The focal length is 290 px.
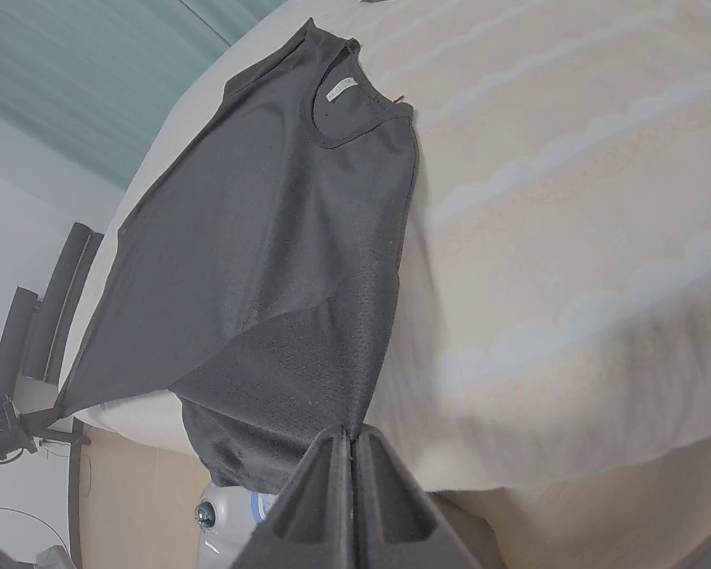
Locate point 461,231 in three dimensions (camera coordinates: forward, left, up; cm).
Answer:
(13.5, -5.1, 2.5)

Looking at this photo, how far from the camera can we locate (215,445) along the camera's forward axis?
0.536 ft

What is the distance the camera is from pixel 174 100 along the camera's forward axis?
1.453 metres

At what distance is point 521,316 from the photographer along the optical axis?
107 mm

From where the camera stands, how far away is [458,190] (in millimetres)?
144

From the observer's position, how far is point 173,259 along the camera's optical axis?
0.302m

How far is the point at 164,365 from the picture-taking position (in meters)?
0.231

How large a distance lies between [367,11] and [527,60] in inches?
11.67

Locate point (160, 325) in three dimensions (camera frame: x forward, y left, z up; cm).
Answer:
(26.3, 20.0, -4.3)

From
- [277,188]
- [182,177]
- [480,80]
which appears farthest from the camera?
[182,177]

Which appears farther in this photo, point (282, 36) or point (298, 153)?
point (282, 36)

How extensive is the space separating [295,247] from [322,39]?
28.8 cm

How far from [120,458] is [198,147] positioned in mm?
1625

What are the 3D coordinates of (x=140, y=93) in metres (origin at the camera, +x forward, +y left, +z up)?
(1.351, 1.349, 1.206)

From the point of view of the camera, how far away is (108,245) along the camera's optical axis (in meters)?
0.668

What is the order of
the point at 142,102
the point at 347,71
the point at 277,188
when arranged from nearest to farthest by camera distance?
the point at 277,188, the point at 347,71, the point at 142,102

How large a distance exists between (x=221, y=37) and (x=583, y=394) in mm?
1897

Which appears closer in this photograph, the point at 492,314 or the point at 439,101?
the point at 492,314

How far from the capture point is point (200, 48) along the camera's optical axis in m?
1.188

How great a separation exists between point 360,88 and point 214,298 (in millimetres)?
221

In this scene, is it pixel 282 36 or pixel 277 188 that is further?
pixel 282 36

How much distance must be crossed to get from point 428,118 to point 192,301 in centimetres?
24.4

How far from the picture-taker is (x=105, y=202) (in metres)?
1.875
